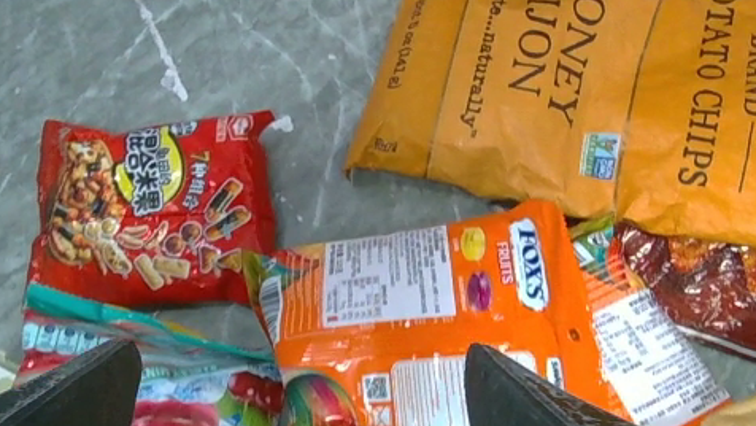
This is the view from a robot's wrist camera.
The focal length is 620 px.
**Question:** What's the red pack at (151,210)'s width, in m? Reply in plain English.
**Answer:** Edge to edge, the red pack at (151,210) spans 0.132m.

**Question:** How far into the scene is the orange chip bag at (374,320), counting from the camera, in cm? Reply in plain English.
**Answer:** The orange chip bag at (374,320) appears at a camera distance of 27.9cm.

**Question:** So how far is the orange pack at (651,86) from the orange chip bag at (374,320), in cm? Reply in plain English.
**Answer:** The vector from the orange pack at (651,86) to the orange chip bag at (374,320) has a length of 19.3cm.

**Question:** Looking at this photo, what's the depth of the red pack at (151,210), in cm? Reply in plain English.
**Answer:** The camera sees the red pack at (151,210) at a depth of 33.3cm.

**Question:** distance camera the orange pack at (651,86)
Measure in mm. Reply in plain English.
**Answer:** From where the picture was taken, the orange pack at (651,86) is about 319mm away.

